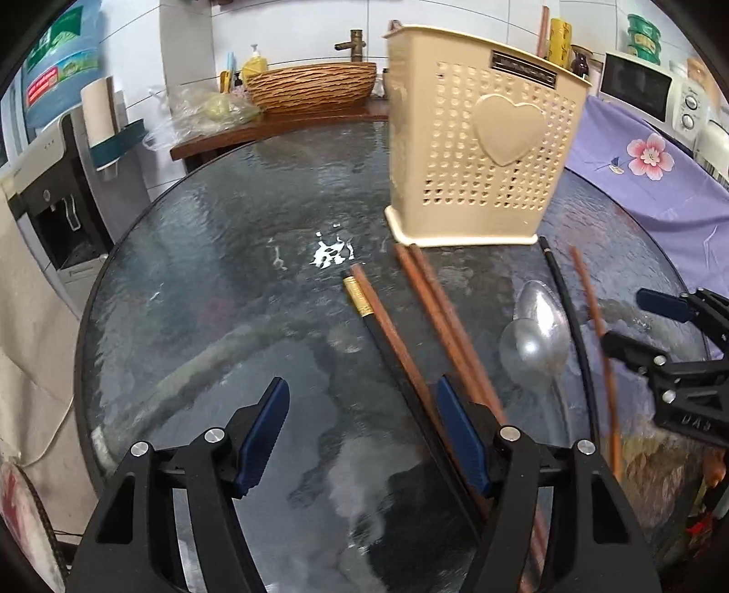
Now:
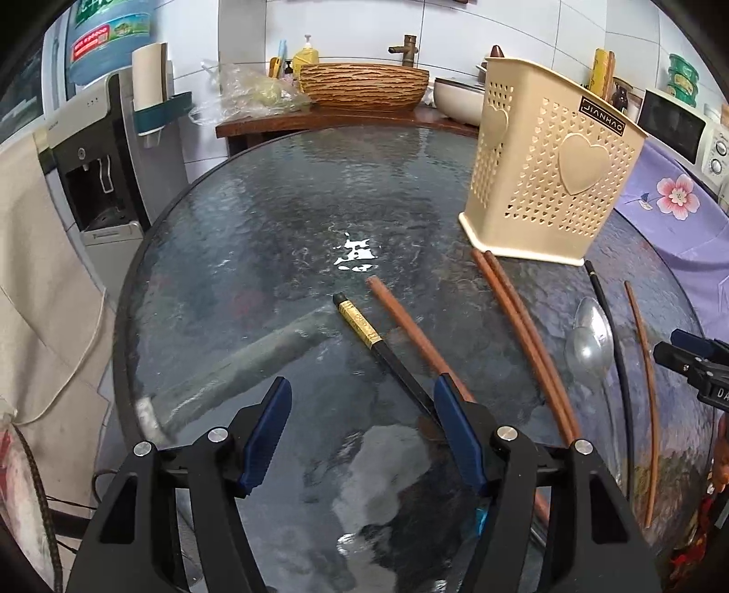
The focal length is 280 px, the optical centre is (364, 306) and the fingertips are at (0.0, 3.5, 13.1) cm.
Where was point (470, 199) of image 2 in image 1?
[392, 190]
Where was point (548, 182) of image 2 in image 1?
[469, 156]
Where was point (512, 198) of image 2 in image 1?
[428, 182]
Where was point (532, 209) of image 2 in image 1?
[456, 190]
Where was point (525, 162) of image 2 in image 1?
[433, 138]
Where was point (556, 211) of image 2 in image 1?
[487, 187]
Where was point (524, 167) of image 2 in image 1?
[433, 144]
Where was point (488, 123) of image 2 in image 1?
[393, 104]
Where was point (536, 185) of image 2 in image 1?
[454, 163]
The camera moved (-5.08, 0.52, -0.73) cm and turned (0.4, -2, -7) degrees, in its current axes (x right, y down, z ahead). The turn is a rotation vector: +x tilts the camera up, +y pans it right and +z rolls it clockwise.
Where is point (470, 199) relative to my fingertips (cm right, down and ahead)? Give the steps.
Match in image 1: (392, 190)
Lens distortion: too large to triangulate
Depth by eye ≈ 22.1 cm
Right of the camera ≈ 9.4 cm
Down from the camera ≈ -9.4 cm
Offset = (right, down, depth) - fingertips = (9.4, -9.4, 22.1) - (0.0, 3.5, 13.1) = (9.4, -12.9, 9.0) cm
If I closed now, would that point be between the fingertips? no
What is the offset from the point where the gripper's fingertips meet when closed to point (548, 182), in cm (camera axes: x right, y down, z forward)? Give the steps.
Match in image 1: (469, 156)
Lens distortion: too large to triangulate
Depth by eye ≈ 15.7 cm
Right of the camera ≈ 13.5 cm
Down from the camera ≈ -9.1 cm
Offset = (right, down, depth) - fingertips = (13.5, -9.1, 15.7) - (0.0, 3.5, 13.1) = (13.5, -12.6, 2.6) cm
If I closed now, would that point be between the fingertips? no
